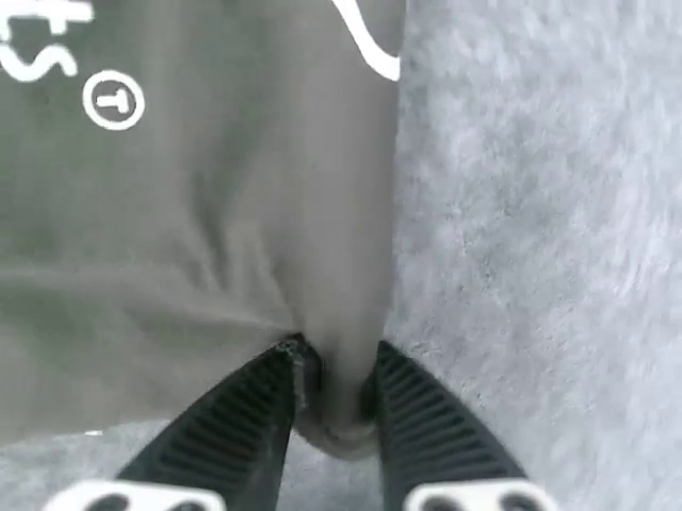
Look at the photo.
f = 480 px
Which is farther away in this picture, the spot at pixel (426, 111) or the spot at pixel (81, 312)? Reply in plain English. That would be the spot at pixel (426, 111).
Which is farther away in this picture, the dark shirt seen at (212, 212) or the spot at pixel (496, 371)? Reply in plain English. That would be the spot at pixel (496, 371).
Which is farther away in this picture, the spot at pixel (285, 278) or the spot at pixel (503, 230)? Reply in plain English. That would be the spot at pixel (503, 230).
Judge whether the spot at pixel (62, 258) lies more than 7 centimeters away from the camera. yes
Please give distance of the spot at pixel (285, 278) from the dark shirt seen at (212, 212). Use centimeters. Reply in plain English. I'd say 2.6 centimeters.
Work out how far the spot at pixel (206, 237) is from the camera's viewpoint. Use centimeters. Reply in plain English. The spot at pixel (206, 237) sits about 12.5 centimeters away.
